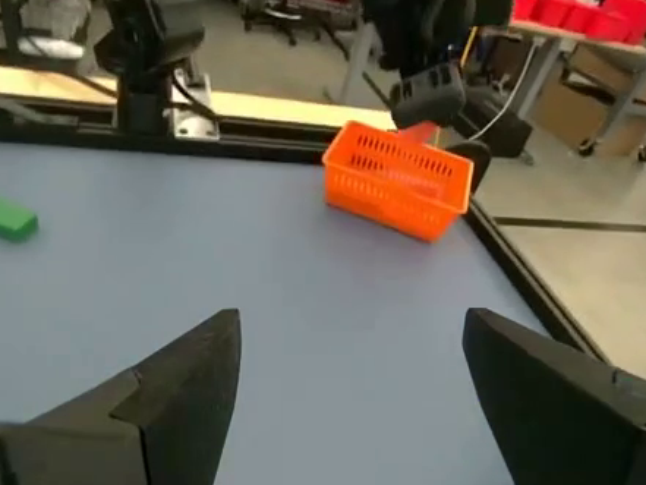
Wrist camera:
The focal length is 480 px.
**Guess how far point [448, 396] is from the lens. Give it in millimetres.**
352mm.

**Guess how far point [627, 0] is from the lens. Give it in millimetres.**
2510mm.

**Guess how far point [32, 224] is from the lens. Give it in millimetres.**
372mm.

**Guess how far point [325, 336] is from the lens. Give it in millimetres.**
368mm.

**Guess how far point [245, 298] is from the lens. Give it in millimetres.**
377mm.

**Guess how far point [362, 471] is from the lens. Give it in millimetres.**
290mm.

